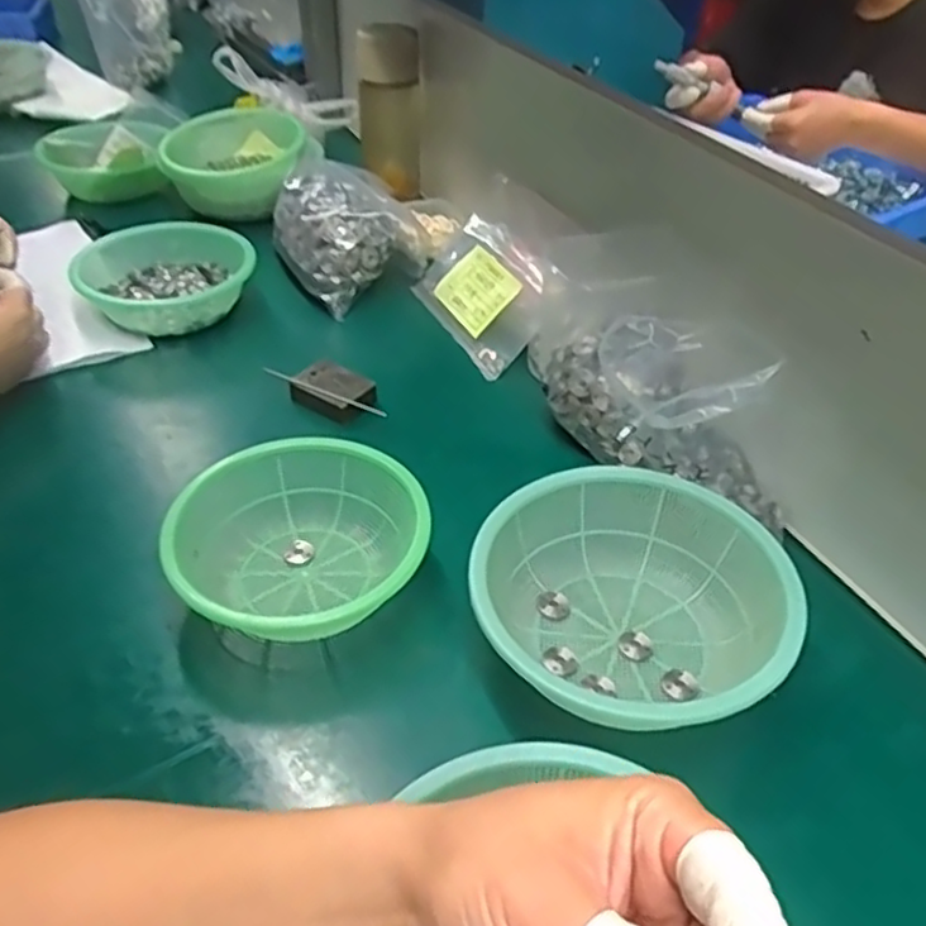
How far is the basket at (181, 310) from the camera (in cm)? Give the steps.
Opposite edges: (69, 280), (255, 266)
Physical size ~ 18.3 cm
Size in pixels = sqrt((255 - 69)**2 + (280 - 266)**2) = 187 px
Focal length ~ 830 px
Distance from the camera = focal length * physical size / size in pixels = 830 * 18.3 / 187 = 81.2 cm
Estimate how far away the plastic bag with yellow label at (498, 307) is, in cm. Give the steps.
Opposite edges: (558, 269), (478, 370)
Physical size ~ 12.4 cm
Size in pixels = sqrt((558 - 478)**2 + (370 - 269)**2) = 129 px
Distance from the camera = focal length * physical size / size in pixels = 830 * 12.4 / 129 = 79.8 cm
